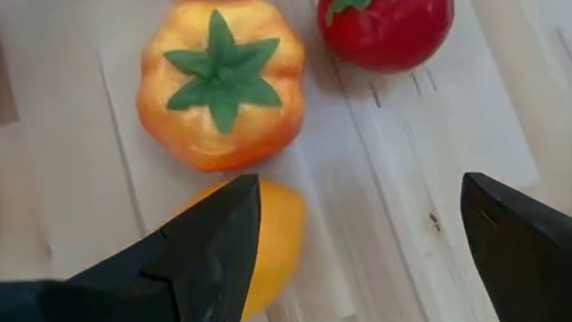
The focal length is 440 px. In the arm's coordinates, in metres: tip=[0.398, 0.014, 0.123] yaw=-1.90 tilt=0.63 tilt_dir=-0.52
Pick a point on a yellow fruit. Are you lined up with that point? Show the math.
Yellow fruit: pixel (282, 202)
Spot straight below the gripper: (309, 218)
Error right in the image ≈ -0.017 m
Error up in the image ≈ 0.006 m
Image right, in the arm's axes = (cos(yaw), sin(yaw)) = (cos(-1.90), sin(-1.90)) = (-0.323, -0.946)
Image up, in the arm's axes = (-sin(yaw), cos(yaw)) = (0.946, -0.323)
Move = error right * image right + error up * image up = -0.017 * (-0.323, -0.946) + 0.006 * (0.946, -0.323) = (0.011, 0.014) m
Goal = tip + move = (0.398, 0.014) + (0.011, 0.014) = (0.409, 0.028) m
Distance to move = sqrt(0.011^2 + 0.014^2) = 0.018 m
Lined up (within 0.02 m)? 0.018 < 0.02, so yes
